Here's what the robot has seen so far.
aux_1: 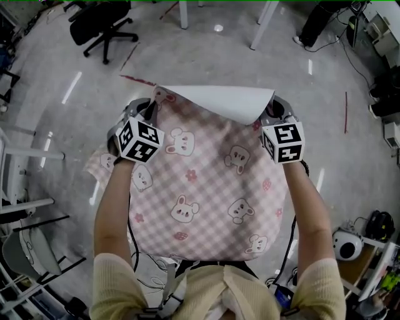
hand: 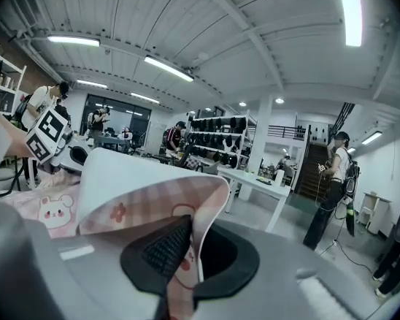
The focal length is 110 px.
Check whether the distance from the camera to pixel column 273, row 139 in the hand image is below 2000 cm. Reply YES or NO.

YES

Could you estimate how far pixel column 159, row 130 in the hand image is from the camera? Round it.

527 cm

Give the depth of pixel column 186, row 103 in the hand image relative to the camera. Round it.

465 cm

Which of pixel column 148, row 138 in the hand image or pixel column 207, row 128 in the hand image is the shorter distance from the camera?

pixel column 207, row 128 in the hand image

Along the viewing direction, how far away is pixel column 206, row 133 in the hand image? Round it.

298 cm

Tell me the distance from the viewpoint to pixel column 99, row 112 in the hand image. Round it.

218 cm

